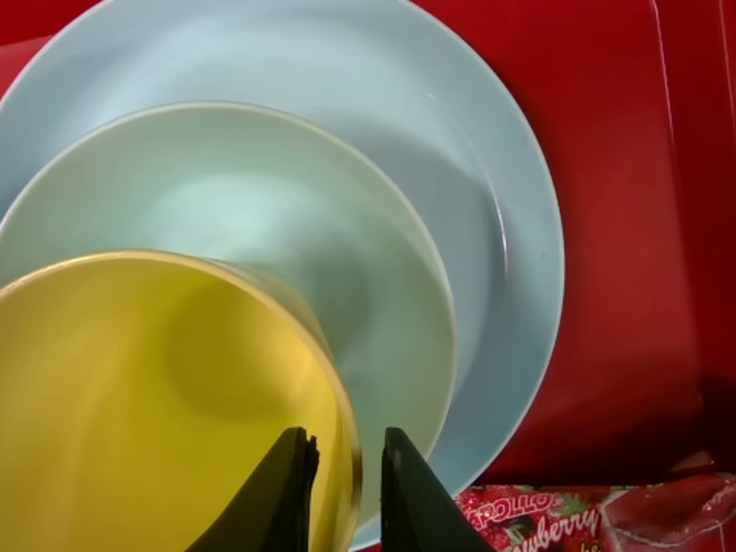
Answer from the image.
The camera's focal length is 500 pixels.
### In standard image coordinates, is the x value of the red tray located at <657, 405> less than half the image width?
no

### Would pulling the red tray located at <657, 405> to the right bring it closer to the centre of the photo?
no

